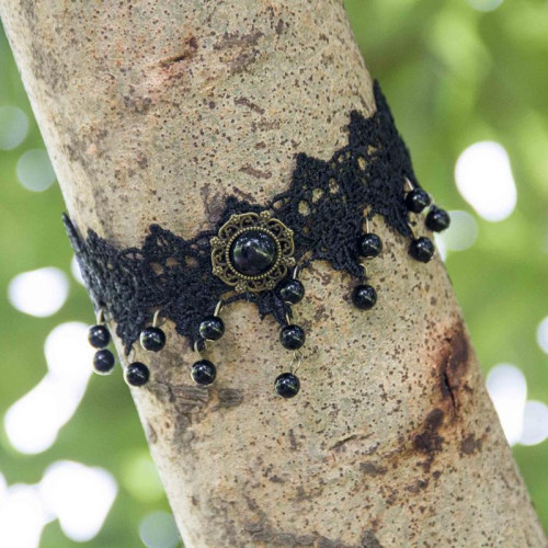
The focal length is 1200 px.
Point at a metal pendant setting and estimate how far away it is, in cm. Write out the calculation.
Location: (252, 252)
Opposite edges: (213, 269), (292, 235)
Span in the image = √((292 - 213)² + (269 - 235)²) = 86 px
Actual span ≈ 2.6 cm
Depth = focal length · actual span / span in the image = 1200 · 2.6 / 86 = 36.3 cm
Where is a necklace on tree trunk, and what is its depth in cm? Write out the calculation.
Location: (261, 253)
Opposite edges: (90, 335), (415, 178)
Span in the image = √((415 - 90)² + (335 - 178)²) = 361 px
Actual span ≈ 11.0 cm
Depth = focal length · actual span / span in the image = 1200 · 11.0 / 361 = 36.6 cm
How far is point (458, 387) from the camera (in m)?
0.387
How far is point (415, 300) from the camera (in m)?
0.382
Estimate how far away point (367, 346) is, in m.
0.371
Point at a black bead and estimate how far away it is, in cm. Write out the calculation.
Location: (253, 253)
Opposite edges: (232, 265), (274, 240)
Span in the image = √((274 - 232)² + (265 - 240)²) = 49 px
Actual span ≈ 1.5 cm
Depth = focal length · actual span / span in the image = 1200 · 1.5 / 49 = 36.7 cm
